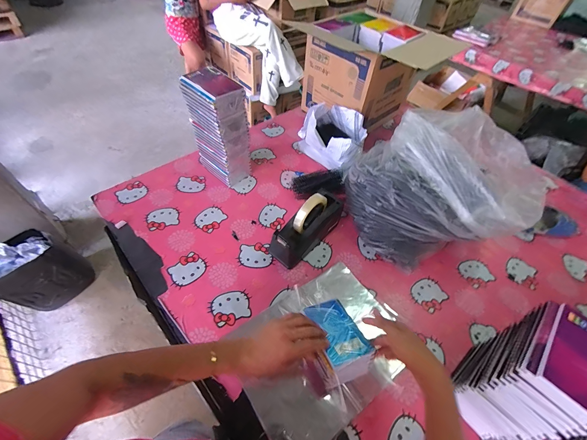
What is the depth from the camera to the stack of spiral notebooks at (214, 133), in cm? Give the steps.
Opposite edges: (206, 67), (237, 183)
Real span across the view ~ 32.6 cm
Apparent span = sqrt((237 - 206)**2 + (183 - 67)**2) = 120 px
Focal length ~ 270 px
Depth = focal length * real span / apparent span = 270 * 32.6 / 120 = 73.3 cm
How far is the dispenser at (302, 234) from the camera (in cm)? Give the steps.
Opposite edges: (337, 198), (276, 260)
Real span across the view ~ 21.4 cm
Apparent span = sqrt((337 - 276)**2 + (260 - 198)**2) = 87 px
Depth = focal length * real span / apparent span = 270 * 21.4 / 87 = 66.4 cm
